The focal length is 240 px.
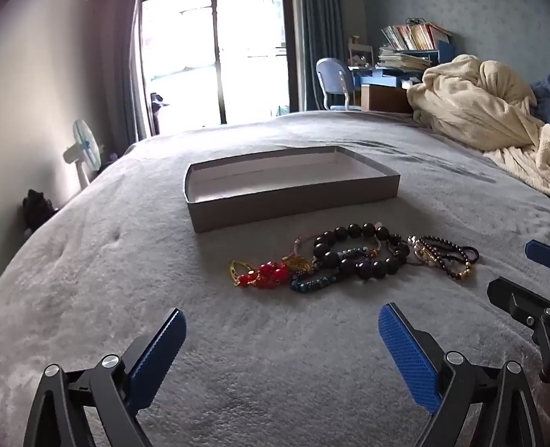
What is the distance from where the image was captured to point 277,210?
0.28m

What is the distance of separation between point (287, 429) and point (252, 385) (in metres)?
0.03

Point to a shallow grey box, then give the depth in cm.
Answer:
(283,206), 28.3 cm

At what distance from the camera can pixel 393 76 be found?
1317 millimetres

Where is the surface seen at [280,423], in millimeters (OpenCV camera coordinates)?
(2, 91, 85)

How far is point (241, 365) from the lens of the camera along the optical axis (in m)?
0.12

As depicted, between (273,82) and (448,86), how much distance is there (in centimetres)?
206.9

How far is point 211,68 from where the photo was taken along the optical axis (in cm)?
233.6

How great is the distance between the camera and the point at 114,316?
154 mm

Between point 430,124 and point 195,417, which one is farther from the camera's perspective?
point 430,124

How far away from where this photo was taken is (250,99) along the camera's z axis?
8.351ft

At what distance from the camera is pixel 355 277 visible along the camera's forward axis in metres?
0.19

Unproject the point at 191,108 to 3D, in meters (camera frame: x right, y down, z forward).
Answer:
(-1.007, -1.395, 2.595)

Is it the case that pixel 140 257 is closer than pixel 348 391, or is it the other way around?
pixel 348 391

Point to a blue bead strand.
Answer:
(315, 283)

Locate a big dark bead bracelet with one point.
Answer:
(362, 249)

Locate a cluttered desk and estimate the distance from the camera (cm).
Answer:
(402,71), 112.2 cm

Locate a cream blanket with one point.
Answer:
(477,103)

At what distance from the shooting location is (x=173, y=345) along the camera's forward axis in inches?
3.50

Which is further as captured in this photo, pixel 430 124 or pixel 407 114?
pixel 407 114

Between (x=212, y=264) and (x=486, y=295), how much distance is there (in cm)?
25.9

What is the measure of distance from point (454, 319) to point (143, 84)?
2.94 metres
